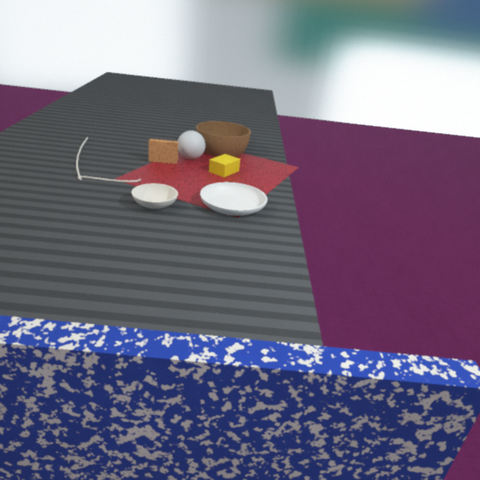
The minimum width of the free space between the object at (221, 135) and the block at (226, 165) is 5 cm.
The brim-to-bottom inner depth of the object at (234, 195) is 2 cm.
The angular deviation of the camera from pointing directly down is 61°.
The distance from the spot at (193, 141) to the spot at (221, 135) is 19 cm.
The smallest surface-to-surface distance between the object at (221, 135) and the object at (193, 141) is 1 cm.
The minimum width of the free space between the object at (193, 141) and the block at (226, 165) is 5 cm.
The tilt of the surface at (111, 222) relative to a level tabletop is 0°.
